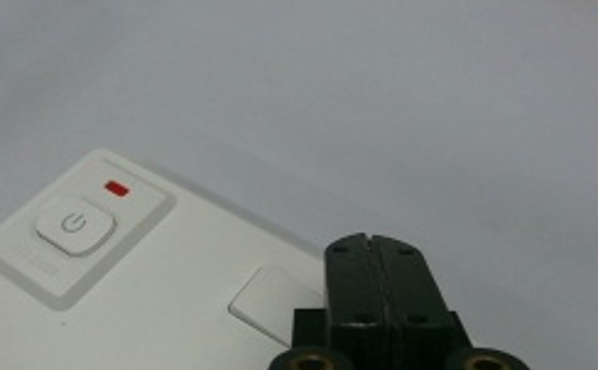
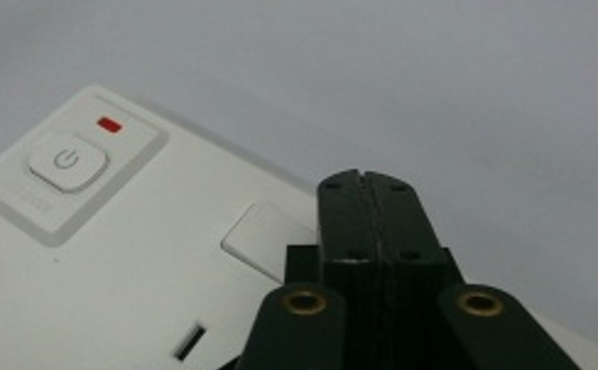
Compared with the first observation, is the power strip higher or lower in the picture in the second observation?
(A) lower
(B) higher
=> B
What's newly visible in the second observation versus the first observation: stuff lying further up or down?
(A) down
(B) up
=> A
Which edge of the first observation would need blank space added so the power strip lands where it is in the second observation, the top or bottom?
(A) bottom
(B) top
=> A
